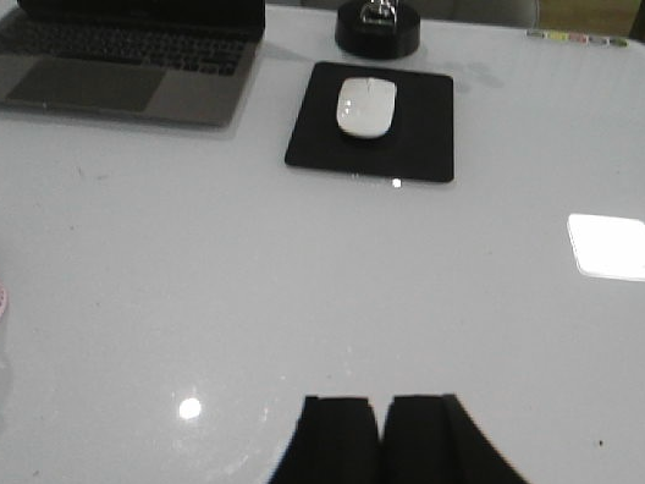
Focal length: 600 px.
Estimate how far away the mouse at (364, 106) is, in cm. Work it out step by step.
Actual size ≈ 5.8 cm
Edges: (337, 103), (393, 111)
Size in pixels = √((393 − 337)² + (111 − 103)²) = 57 px
Distance = focal length × actual size ÷ size in pixels = 600 × 5.8 ÷ 57 = 61.1 cm
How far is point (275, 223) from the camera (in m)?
0.516
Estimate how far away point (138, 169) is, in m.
0.553
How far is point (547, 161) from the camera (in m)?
0.609
